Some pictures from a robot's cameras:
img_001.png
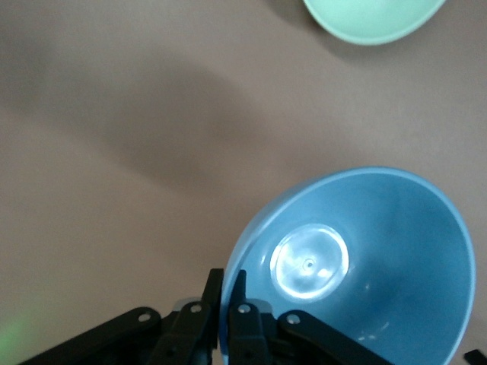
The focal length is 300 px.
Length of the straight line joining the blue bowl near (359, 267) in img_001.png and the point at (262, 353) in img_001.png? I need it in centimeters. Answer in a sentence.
The direct distance between the blue bowl near (359, 267) in img_001.png and the point at (262, 353) in img_001.png works out to 13.5 cm.
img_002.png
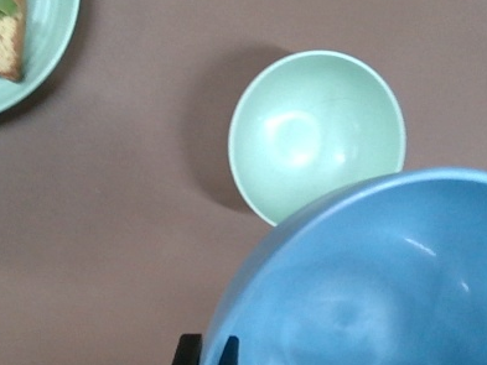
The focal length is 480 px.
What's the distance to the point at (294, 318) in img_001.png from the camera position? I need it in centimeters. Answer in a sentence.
The camera's distance to the point at (294, 318) in img_001.png comes out to 11.0 cm.
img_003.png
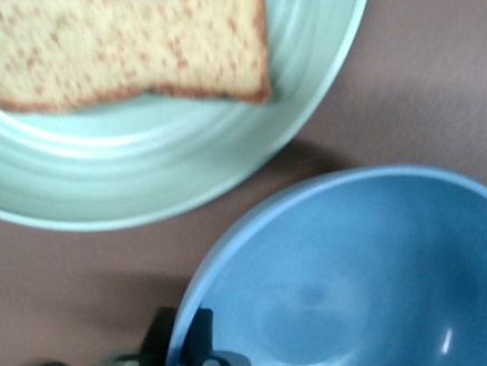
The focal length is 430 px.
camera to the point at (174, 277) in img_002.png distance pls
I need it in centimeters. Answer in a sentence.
The point at (174, 277) in img_002.png has a depth from the camera of 39.1 cm.
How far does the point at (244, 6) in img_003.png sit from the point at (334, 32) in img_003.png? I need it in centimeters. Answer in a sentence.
Between the point at (334, 32) in img_003.png and the point at (244, 6) in img_003.png, the distance is 3.2 cm.
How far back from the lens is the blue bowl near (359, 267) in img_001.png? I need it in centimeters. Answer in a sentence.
Along the camera's viewing axis, the blue bowl near (359, 267) in img_001.png is 20.1 cm out.
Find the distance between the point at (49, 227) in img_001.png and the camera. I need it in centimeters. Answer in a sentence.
The point at (49, 227) in img_001.png has a depth from the camera of 36.7 cm.
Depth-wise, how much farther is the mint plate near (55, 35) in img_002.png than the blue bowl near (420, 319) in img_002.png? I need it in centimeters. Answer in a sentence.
The mint plate near (55, 35) in img_002.png sits deeper in the scene than the blue bowl near (420, 319) in img_002.png, by 14.1 cm.
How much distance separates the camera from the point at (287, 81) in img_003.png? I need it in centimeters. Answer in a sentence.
The point at (287, 81) in img_003.png is at a depth of 15.8 cm.
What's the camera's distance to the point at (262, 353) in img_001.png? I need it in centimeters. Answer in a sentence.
The photo places the point at (262, 353) in img_001.png at a depth of 8.6 cm.
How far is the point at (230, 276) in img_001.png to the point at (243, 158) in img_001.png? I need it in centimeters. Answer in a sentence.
The Euclidean distance from the point at (230, 276) in img_001.png to the point at (243, 158) in img_001.png measures 22.4 cm.
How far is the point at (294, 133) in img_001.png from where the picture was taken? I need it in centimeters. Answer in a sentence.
The camera is separated from the point at (294, 133) in img_001.png by 33.1 cm.
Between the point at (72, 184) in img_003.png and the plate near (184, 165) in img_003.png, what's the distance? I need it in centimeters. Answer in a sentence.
The actual distance between the point at (72, 184) in img_003.png and the plate near (184, 165) in img_003.png is close to 4.5 cm.
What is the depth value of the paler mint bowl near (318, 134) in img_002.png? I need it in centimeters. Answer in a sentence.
From where the picture was taken, the paler mint bowl near (318, 134) in img_002.png is about 39.5 cm away.
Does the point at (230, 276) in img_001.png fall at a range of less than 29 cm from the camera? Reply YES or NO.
YES
